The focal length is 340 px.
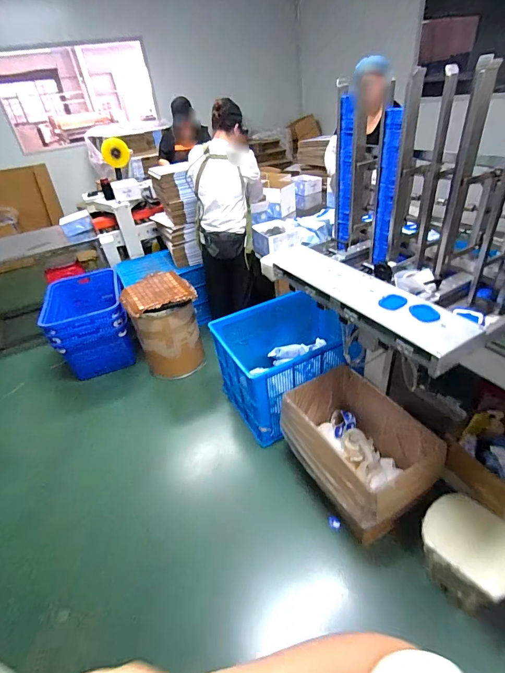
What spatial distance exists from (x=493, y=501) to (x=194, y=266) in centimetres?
204.4

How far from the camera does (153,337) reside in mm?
2051

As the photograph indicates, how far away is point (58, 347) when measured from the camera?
205.2cm

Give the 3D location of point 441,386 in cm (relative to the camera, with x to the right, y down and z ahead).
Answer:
(102.4, 27.0, 183.1)

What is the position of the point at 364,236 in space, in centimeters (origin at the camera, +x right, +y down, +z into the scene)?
(46.3, -41.2, 139.5)

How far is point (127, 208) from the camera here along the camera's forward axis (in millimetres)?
2525

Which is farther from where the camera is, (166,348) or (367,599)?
(166,348)

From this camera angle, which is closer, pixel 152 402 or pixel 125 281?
pixel 152 402

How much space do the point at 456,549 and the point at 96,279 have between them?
255.3 centimetres

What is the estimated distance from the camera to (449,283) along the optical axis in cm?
102.6

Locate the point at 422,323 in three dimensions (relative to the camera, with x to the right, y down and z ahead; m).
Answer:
(0.452, -0.035, 0.897)

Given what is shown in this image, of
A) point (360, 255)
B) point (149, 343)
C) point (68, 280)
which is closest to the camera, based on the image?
point (360, 255)

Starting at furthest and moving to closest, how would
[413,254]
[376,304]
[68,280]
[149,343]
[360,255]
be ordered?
1. [68,280]
2. [149,343]
3. [360,255]
4. [413,254]
5. [376,304]

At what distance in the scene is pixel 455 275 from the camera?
3.440 feet

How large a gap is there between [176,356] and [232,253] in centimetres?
73.8

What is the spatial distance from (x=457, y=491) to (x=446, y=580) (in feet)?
0.97

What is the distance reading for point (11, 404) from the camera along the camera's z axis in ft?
7.34

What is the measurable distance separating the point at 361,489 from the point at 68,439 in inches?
70.12

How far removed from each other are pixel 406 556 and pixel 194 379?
149.5 centimetres

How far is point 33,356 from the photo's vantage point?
238.7cm

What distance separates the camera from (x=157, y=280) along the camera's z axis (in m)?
2.17

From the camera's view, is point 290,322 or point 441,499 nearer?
point 441,499

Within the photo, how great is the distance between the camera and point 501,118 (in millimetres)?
790
